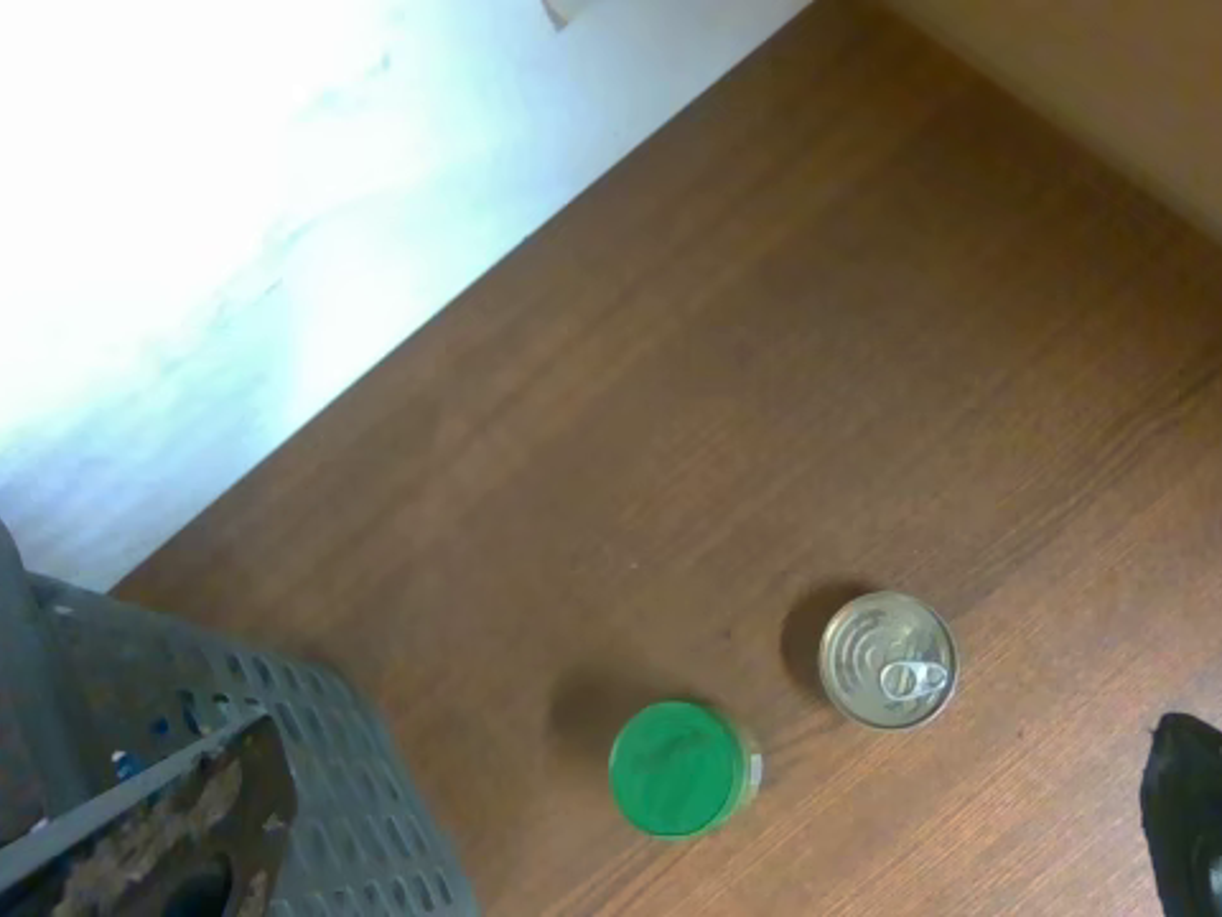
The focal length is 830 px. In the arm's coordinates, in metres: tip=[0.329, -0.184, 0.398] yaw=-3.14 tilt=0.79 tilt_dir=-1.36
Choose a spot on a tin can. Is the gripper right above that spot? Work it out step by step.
Tin can: pixel (887, 638)
Spot straight below the gripper: (868, 749)
Offset right in the picture: about 0.015 m
Offset up in the picture: about 0.059 m
Picture right, in the arm's axes = (cos(yaw), sin(yaw)) = (cos(-3.14), sin(-3.14)) = (-1.000, -0.002)
Picture up, in the arm's axes = (-sin(yaw), cos(yaw)) = (0.002, -1.000)
Move = offset right * picture right + offset up * picture up = 0.015 * (-1.000, -0.002) + 0.059 * (0.002, -1.000) = (-0.015, -0.059) m
New position = tip + move = (0.329, -0.184) + (-0.015, -0.059) = (0.314, -0.243) m
Length of the move = sqrt((-0.015)^2 + (-0.059)^2) = 0.061 m
Lined up (within 0.02 m)? 0.061 >= 0.02, so no
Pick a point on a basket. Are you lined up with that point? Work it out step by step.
Basket: pixel (77, 686)
Spot straight below the gripper: (868, 749)
Offset right in the picture: about -0.267 m
Offset up in the picture: about 0.017 m
Picture right, in the arm's axes = (cos(yaw), sin(yaw)) = (cos(-3.14), sin(-3.14)) = (-1.000, -0.002)
Picture up, in the arm's axes = (-sin(yaw), cos(yaw)) = (0.002, -1.000)
Move = offset right * picture right + offset up * picture up = -0.267 * (-1.000, -0.002) + 0.017 * (0.002, -1.000) = (0.267, -0.016) m
New position = tip + move = (0.329, -0.184) + (0.267, -0.016) = (0.596, -0.200) m
Length of the move = sqrt(0.267^2 + (-0.016)^2) = 0.267 m
Lined up (within 0.02 m)? 0.267 >= 0.02, so no
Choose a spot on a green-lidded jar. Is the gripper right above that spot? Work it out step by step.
Green-lidded jar: pixel (688, 765)
Spot straight below the gripper: (868, 749)
Offset right in the picture: about -0.085 m
Offset up in the picture: about -0.008 m
Picture right, in the arm's axes = (cos(yaw), sin(yaw)) = (cos(-3.14), sin(-3.14)) = (-1.000, -0.002)
Picture up, in the arm's axes = (-sin(yaw), cos(yaw)) = (0.002, -1.000)
Move = offset right * picture right + offset up * picture up = -0.085 * (-1.000, -0.002) + (-0.008) * (0.002, -1.000) = (0.085, 0.008) m
New position = tip + move = (0.329, -0.184) + (0.085, 0.008) = (0.414, -0.176) m
Length of the move = sqrt(0.085^2 + 0.008^2) = 0.085 m
Lined up (within 0.02 m)? 0.085 >= 0.02, so no
